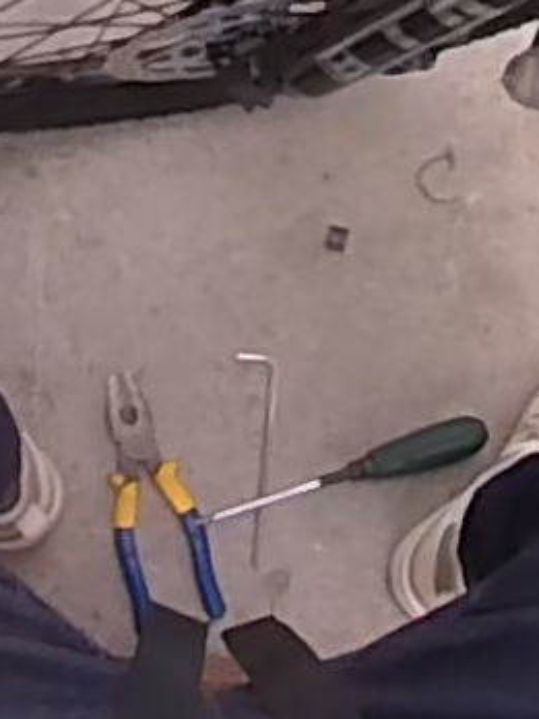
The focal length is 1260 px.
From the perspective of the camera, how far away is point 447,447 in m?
0.955

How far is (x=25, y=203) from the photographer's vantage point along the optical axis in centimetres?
95.3

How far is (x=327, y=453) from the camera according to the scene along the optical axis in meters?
0.970

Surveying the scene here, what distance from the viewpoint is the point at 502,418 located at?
988mm

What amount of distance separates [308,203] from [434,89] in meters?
0.129

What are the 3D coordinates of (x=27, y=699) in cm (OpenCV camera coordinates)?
(-9.8, 13.7, 49.6)

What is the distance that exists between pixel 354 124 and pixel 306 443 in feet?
0.811

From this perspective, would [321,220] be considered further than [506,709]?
Yes

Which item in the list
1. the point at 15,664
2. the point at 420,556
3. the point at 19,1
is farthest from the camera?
the point at 420,556

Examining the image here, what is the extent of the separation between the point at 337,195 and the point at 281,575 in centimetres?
29.5

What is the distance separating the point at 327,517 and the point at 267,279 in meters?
0.188

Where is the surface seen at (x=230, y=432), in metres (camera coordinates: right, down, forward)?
(-0.030, 0.056, 0.957)

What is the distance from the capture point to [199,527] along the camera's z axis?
93.8 centimetres

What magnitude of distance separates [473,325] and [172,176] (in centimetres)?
26.1

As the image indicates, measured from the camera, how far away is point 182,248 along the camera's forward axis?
3.166ft

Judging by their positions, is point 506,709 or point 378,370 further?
point 378,370

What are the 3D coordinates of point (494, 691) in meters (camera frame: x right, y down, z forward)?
(0.093, 0.137, 0.520)

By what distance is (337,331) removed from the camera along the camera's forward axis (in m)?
0.982

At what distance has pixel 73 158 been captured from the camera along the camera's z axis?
0.956m

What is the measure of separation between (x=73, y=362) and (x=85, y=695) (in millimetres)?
467

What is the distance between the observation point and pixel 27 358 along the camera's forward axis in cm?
94.0

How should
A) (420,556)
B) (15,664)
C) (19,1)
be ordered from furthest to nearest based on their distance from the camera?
(420,556)
(19,1)
(15,664)
